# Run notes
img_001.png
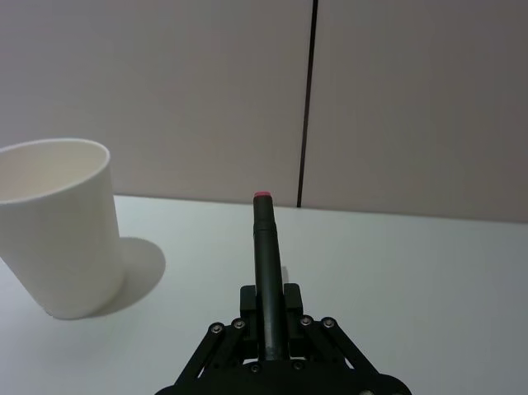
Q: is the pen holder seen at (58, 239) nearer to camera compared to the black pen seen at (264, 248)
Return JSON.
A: {"value": false}
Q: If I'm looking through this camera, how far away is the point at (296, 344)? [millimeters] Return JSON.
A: {"value_mm": 141}
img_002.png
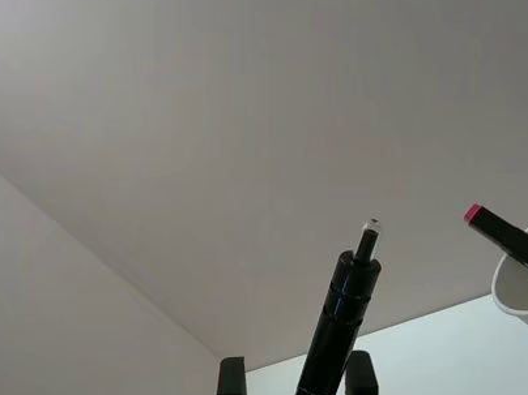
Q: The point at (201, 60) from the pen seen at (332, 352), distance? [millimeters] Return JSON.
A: {"value_mm": 402}
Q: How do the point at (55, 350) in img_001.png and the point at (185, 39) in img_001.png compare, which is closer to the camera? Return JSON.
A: {"value": "point at (55, 350) in img_001.png"}
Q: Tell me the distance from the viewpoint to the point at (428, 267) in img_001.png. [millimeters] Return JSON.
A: {"value_mm": 294}
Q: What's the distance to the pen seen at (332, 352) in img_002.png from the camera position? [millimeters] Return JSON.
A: {"value_mm": 149}
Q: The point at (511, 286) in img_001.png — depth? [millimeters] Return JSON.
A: {"value_mm": 278}
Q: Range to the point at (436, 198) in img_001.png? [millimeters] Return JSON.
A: {"value_mm": 347}
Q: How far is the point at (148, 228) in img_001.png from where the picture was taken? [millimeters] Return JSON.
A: {"value_mm": 344}
